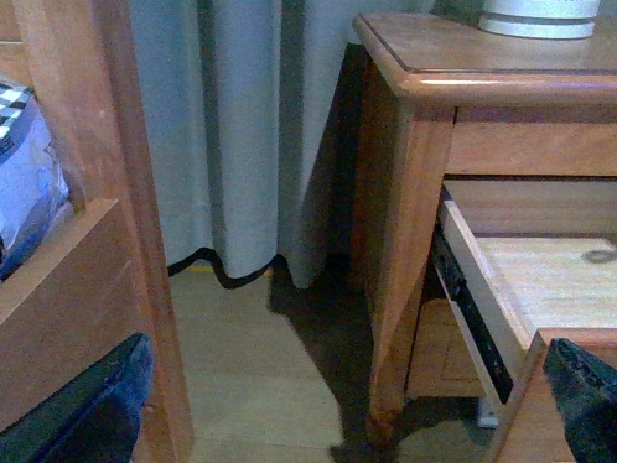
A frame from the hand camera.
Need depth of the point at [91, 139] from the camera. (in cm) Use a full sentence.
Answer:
In camera coordinates, the point at [91, 139] has a depth of 38.4 cm.
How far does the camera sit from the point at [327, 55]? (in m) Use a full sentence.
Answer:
The point at [327, 55] is at a depth of 0.721 m.
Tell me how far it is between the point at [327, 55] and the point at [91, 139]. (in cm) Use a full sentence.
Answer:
The point at [327, 55] and the point at [91, 139] sit about 43.0 cm from each other.
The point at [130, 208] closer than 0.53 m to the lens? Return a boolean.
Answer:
true
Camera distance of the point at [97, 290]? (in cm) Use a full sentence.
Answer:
Along the camera's viewing axis, the point at [97, 290] is 38.1 cm out.
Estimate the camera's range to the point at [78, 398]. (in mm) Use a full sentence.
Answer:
Along the camera's viewing axis, the point at [78, 398] is 77 mm out.
